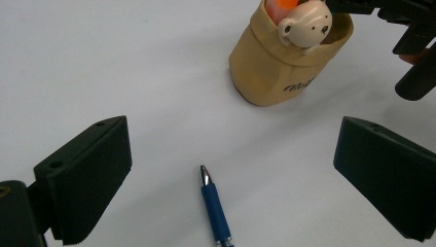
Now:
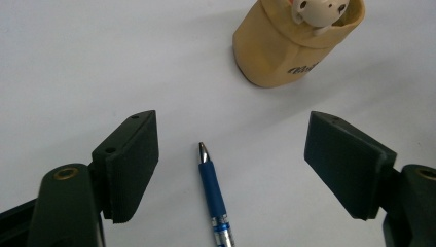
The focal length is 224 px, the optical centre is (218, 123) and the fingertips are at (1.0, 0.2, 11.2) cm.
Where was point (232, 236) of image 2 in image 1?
out of view
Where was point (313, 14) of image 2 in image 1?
[298, 37]
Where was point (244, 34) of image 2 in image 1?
[238, 57]
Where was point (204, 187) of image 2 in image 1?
[207, 210]
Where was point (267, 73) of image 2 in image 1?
[264, 92]
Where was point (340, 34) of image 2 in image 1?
[331, 51]
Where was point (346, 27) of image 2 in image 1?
[335, 43]
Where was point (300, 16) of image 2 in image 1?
[287, 39]
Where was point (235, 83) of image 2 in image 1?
[234, 104]
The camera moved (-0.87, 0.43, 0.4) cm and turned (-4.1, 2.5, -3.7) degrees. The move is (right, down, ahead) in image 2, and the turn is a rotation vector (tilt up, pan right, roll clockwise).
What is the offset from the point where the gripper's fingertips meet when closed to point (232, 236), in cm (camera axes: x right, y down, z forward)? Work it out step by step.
In image 1: out of view, so can't triangulate
Depth ≈ 16.1 cm
Right of the camera = (x − centre x) × depth ÷ focal length = (232 − 218) × 16.1 ÷ 224 = 1.0 cm
Down from the camera = (y − centre y) × depth ÷ focal length = (236 − 123) × 16.1 ÷ 224 = 8.1 cm
From the fingertips = (right, down, depth) − fingertips = (1.0, 8.1, 16.1) − (1.0, 0.2, 11.2) = (0.0, 7.9, 4.9) cm
If I closed now, would that point be between the fingertips? no
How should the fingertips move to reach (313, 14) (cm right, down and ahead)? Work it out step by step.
In image 1: (298, 37)
Lens distortion: small
Corrected for the turn = (298, 37) rotated by (4.1, -2.5, 3.7) degrees = (295, 25)
Disparity in x = 295 − 313 = -18 px
Pixels from centre = 295 − 218 = 77 px
Depth = (focal length × move right − pixels from centre × move ahead) ÷ disparity = (224 × (-0.87) − 77 × 0.4) ÷ (-18) = (-194.88 − 30.8) ÷ (-18) = -225.68 ÷ (-18) = 12.5 cm
Right of the camera = (x − centre x) × depth ÷ focal length = (313 − 218) × 12.5 ÷ 224 = 5.3 cm
Down from the camera = (y − centre y) × depth ÷ focal length = (14 − 123) × 12.5 ÷ 224 = -6.1 cm
From the fingertips = (right, down, depth) − fingertips = (5.3, -6.1, 12.5) − (1.0, 0.2, 11.2) = (4.3, -6.3, 1.3) cm
If I closed now, would that point be between the fingertips? no
